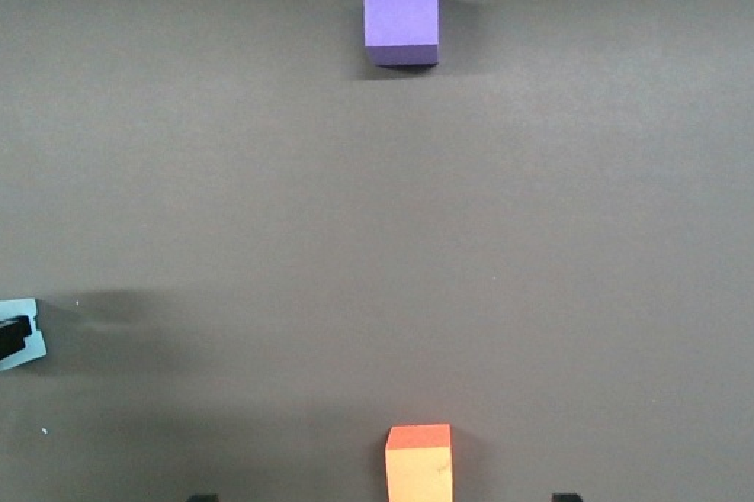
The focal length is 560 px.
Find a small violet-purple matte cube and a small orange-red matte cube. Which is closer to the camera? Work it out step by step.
Small violet-purple matte cube: pixel (401, 15), depth ≈ 46.6 cm
Small orange-red matte cube: pixel (422, 467), depth ≈ 53.0 cm
Depths: 46.6 < 53.0
Closer: small violet-purple matte cube
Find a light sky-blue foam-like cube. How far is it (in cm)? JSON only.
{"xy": [13, 309], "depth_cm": 56.4}
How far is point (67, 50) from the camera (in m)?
0.543
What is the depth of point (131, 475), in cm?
61.6
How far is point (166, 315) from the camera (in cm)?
58.3
